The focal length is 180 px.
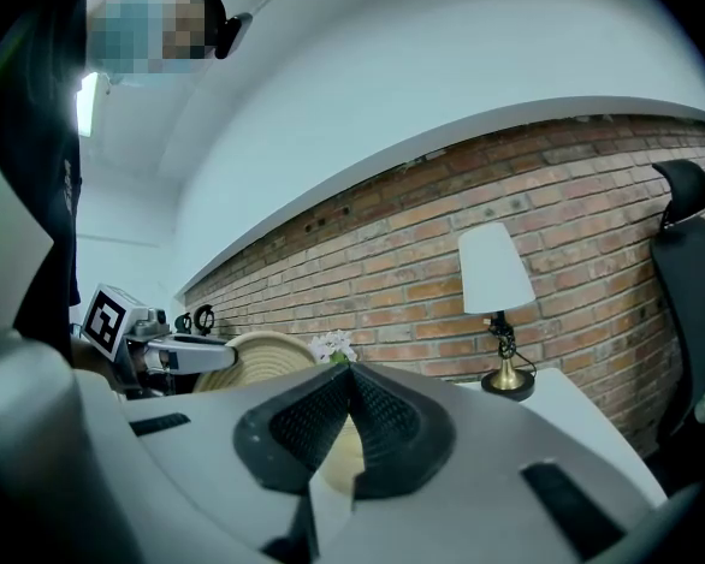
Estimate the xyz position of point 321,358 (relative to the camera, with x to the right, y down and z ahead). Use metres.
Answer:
(-0.092, 0.235, 0.524)

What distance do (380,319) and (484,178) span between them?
21.59 inches

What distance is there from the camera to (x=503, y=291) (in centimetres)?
29.7

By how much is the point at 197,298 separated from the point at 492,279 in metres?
2.31

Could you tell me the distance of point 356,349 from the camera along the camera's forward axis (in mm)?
628

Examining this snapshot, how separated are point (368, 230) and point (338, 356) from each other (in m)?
0.43

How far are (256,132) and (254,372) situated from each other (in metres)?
1.21

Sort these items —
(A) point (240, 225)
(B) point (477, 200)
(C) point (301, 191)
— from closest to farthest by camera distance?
(B) point (477, 200) → (C) point (301, 191) → (A) point (240, 225)

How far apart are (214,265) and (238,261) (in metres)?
0.24

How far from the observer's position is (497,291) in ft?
1.00

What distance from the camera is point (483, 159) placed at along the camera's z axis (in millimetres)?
423

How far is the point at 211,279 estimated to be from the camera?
1355 mm

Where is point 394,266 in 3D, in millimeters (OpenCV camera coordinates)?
(133, -50, 571)

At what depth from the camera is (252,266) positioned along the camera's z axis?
3.239ft

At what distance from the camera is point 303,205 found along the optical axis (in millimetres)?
665

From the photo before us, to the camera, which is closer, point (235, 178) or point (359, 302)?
point (359, 302)

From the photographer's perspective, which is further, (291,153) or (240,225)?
(240,225)

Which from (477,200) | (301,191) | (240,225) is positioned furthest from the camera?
(240,225)

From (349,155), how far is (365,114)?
0.17 metres

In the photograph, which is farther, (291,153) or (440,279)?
(291,153)

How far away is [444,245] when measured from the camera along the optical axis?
49.5cm

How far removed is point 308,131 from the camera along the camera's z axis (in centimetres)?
58.5

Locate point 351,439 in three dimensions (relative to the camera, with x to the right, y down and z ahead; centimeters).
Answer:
(0.1, 31.7, 29.9)
